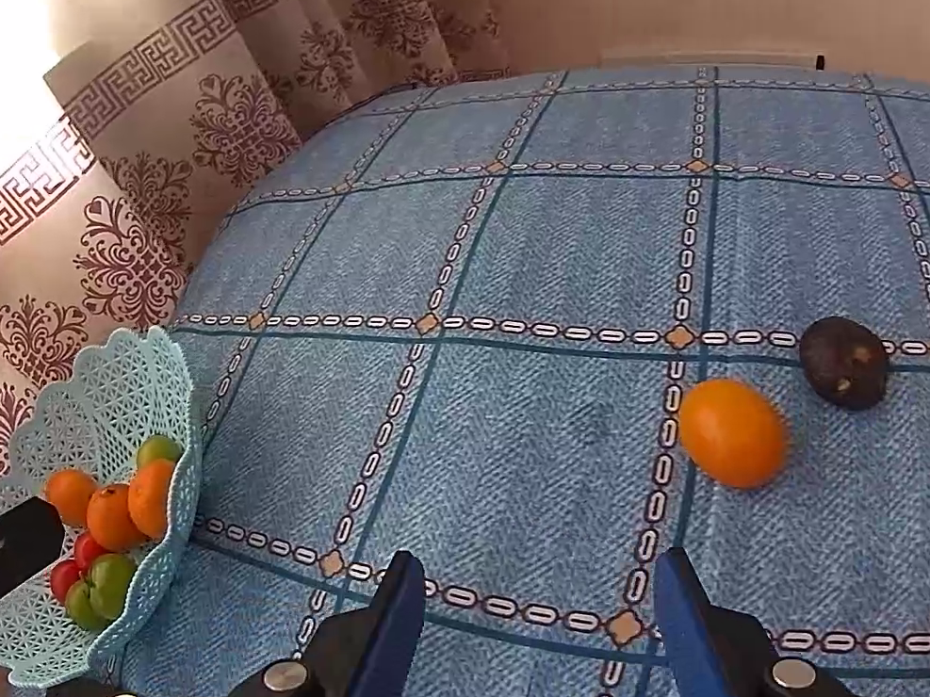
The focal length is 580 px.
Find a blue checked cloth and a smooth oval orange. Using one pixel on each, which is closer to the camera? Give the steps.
Blue checked cloth: at (448, 332), depth ≈ 28.7 cm
Smooth oval orange: at (730, 425), depth ≈ 19.8 cm
Depths: 19.8 < 28.7
Answer: smooth oval orange
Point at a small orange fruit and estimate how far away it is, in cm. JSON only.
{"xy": [149, 484], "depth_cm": 23.7}
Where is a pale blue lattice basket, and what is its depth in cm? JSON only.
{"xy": [128, 391], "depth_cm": 30.2}
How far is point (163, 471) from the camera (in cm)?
24.4
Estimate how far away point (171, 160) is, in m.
0.459
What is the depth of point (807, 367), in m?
0.213
